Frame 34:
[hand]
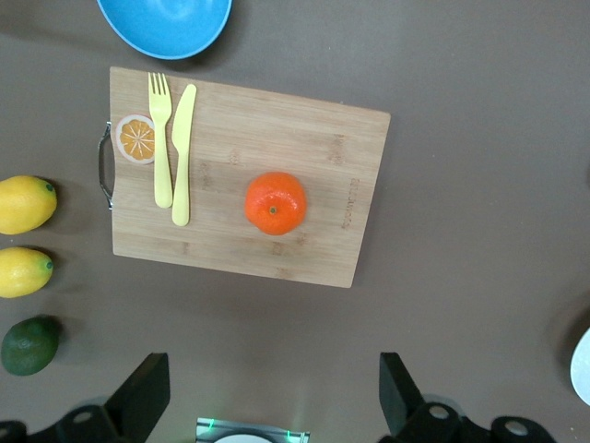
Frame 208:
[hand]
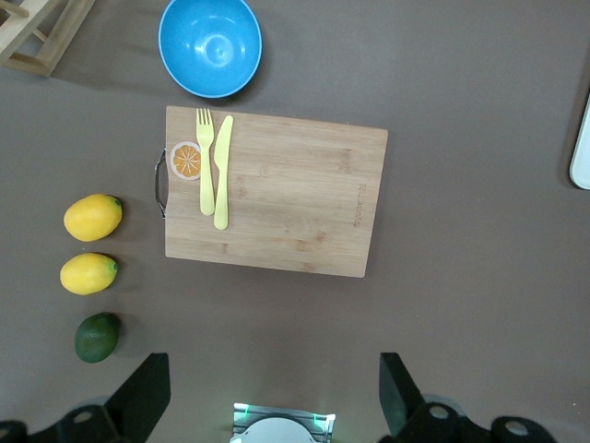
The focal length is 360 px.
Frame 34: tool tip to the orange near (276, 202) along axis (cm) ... 24.3
